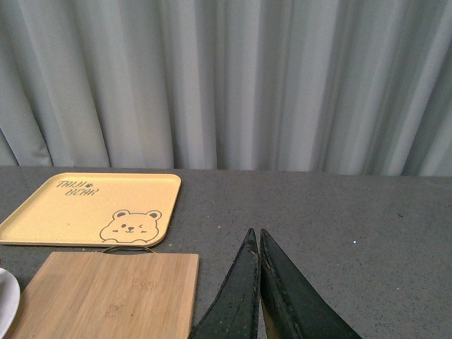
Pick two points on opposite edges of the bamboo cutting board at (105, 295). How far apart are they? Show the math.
True size ≈ 23.7 cm
Edges: (22, 295), (193, 295)
Size in pixels = 193 - 22 = 171 px
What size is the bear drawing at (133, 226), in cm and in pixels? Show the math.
True size ≈ 9.7 cm
Edges: (106, 226), (157, 227)
Size in pixels = √((157 - 106)² + (227 - 226)²) = 51 px
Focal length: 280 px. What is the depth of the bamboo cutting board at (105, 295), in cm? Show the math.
Depth = focal length · true size / size in pixels = 280 · 23.7 / 171 = 38.8 cm
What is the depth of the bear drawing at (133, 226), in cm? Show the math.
Depth = focal length · true size / size in pixels = 280 · 9.7 / 51 = 53.3 cm
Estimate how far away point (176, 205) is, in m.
0.585
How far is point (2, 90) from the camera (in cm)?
60.7
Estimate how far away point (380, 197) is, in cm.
60.6
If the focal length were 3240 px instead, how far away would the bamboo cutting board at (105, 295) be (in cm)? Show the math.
Depth = focal length · true size / size in pixels = 3240 · 23.7 / 171 = 449.1 cm
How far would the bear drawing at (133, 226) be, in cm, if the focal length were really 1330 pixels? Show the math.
Depth = focal length · true size / size in pixels = 1330 · 9.7 / 51 = 253.0 cm
